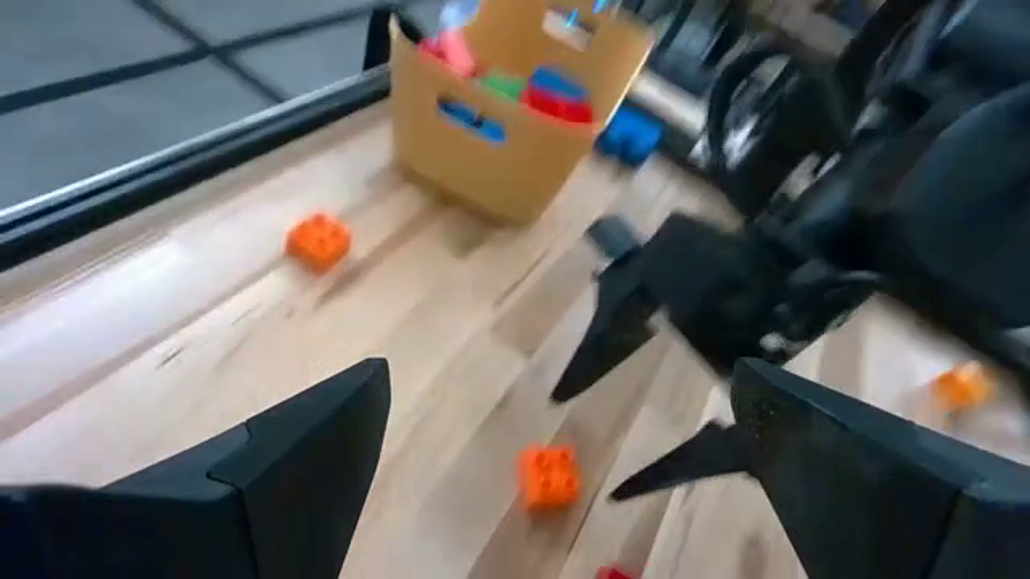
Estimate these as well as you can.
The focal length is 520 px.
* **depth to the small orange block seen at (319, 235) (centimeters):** 36.8
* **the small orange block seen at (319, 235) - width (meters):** 0.038
